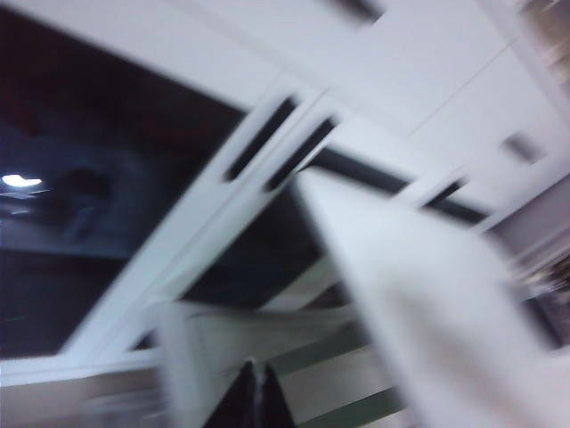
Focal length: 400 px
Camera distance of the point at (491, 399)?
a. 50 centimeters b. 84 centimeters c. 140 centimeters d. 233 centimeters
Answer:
a.
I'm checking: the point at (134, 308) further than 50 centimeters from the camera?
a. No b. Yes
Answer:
b.
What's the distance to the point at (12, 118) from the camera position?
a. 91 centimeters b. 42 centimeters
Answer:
b.
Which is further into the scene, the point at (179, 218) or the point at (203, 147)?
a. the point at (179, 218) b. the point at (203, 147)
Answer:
a.
